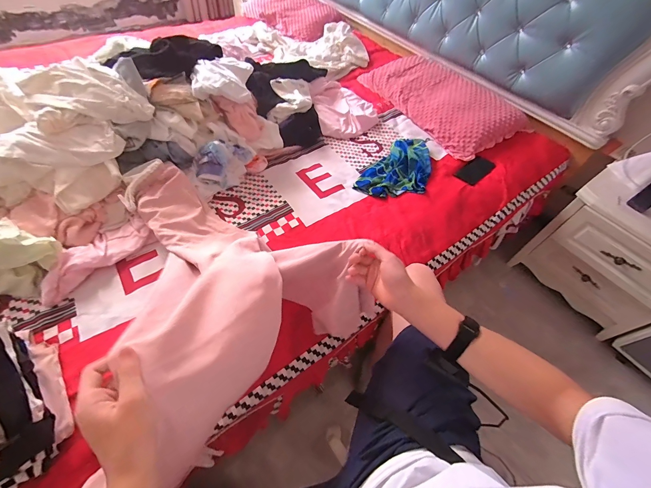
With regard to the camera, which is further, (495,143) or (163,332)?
(495,143)

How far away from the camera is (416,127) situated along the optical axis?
3.941 feet

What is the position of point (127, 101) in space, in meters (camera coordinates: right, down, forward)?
(-0.552, -0.397, 0.815)

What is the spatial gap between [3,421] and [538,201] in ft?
5.252

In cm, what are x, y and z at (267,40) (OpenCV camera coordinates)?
(-30.7, -106.9, 153.7)

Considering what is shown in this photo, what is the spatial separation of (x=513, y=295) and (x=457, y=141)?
0.729 meters

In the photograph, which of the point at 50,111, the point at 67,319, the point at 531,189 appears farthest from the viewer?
the point at 531,189

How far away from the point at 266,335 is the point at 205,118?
719mm

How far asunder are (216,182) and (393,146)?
0.644 m

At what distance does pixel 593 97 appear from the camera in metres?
1.023

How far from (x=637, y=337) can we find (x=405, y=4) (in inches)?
67.84

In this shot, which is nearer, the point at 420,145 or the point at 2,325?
the point at 2,325

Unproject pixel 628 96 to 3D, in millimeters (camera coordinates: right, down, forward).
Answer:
(993, -482, 956)

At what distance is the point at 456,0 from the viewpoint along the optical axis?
4.139ft

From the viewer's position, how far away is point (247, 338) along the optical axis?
1.596ft

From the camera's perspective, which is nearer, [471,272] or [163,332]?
[163,332]

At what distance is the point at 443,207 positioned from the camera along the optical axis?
971mm

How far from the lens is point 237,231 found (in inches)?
32.76

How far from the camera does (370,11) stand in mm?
1615

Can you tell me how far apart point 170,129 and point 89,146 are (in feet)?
0.695

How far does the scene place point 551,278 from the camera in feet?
4.031

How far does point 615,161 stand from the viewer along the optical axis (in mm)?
1022

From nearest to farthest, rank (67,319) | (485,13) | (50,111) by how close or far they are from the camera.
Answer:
(67,319)
(50,111)
(485,13)
